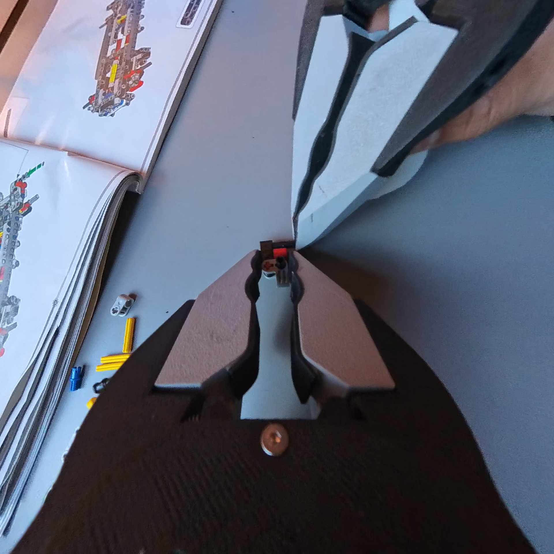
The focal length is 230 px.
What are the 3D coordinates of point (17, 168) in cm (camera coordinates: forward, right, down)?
(19.0, -21.2, -8.9)

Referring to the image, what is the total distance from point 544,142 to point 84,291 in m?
0.311

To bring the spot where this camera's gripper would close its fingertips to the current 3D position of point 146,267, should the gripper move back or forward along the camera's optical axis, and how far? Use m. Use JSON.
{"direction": "forward", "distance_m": 0.021}

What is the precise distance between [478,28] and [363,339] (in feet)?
0.299

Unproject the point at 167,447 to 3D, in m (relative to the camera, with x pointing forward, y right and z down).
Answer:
(0.049, -0.023, 0.036)

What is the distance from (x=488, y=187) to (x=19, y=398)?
0.331m

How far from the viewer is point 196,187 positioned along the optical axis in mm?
178

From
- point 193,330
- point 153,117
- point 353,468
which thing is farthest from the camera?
point 153,117

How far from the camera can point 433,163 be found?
147mm

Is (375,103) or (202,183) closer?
(375,103)

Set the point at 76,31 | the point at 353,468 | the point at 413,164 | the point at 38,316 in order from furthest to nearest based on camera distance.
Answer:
the point at 76,31 → the point at 38,316 → the point at 413,164 → the point at 353,468

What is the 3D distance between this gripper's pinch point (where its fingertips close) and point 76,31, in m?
0.318

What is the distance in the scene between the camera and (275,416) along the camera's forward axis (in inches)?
5.41

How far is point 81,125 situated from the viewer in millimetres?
207

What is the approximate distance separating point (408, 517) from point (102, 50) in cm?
36.7

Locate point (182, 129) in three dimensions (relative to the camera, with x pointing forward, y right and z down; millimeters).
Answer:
(191, -78, -122)

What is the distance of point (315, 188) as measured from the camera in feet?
0.371

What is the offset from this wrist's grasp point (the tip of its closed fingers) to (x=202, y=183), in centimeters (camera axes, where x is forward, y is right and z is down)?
(2.5, -5.7, -5.6)

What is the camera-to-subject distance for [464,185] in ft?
0.464

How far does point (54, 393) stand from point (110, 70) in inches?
10.85

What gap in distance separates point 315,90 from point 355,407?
128 millimetres

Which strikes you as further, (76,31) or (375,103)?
(76,31)

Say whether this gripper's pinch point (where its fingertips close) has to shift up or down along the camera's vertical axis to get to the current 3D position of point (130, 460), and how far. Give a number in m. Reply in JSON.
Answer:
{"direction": "down", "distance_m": 0.052}

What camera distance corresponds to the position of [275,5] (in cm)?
19.7

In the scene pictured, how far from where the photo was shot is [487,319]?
0.126m

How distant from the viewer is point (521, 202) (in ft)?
0.439

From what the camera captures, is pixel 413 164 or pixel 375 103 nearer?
pixel 375 103
